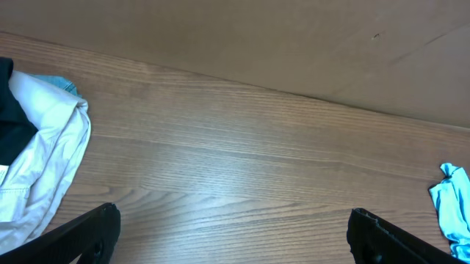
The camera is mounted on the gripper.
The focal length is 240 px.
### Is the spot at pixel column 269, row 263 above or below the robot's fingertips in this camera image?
below

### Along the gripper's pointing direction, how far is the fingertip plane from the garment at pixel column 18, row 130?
around 20.8 centimetres

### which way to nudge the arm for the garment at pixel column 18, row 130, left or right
left

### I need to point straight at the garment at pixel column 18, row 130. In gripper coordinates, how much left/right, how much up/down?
28.5 centimetres to the left, 6.3 centimetres down

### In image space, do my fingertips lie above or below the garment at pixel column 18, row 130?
below

